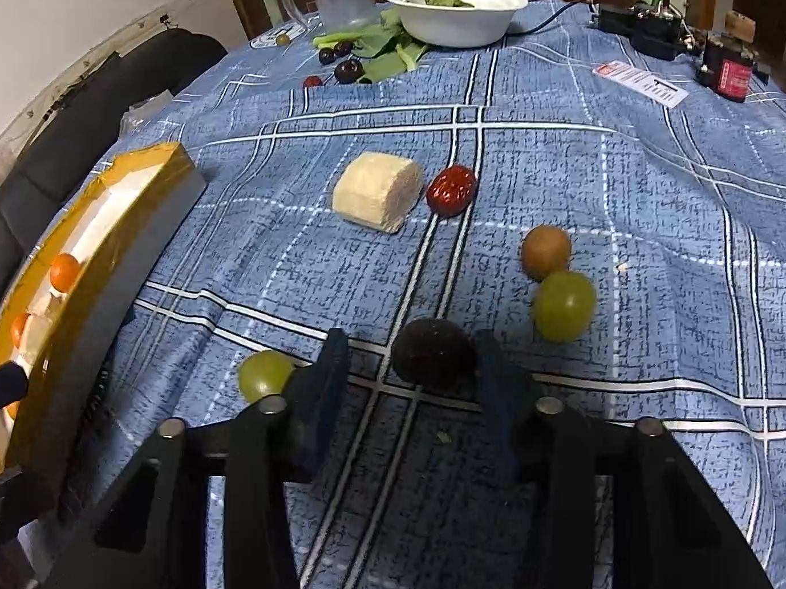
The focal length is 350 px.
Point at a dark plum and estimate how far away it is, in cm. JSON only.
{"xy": [433, 353], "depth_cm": 11.0}
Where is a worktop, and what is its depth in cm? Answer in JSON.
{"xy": [668, 207], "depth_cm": 14.0}
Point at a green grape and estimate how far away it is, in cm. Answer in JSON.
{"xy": [264, 376], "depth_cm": 11.3}
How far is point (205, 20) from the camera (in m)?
1.17
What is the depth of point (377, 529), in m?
0.09
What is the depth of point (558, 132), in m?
0.18
